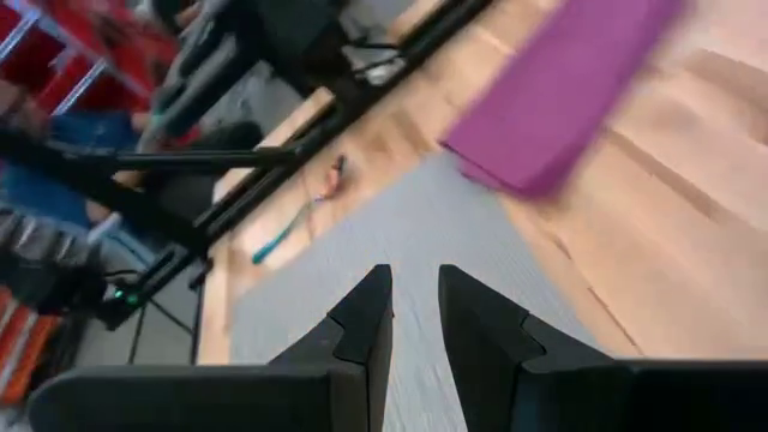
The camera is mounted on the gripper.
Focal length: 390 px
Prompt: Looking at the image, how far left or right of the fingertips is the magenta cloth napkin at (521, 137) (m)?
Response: right: 0.121m

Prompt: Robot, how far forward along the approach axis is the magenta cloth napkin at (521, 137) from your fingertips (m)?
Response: ~0.275m

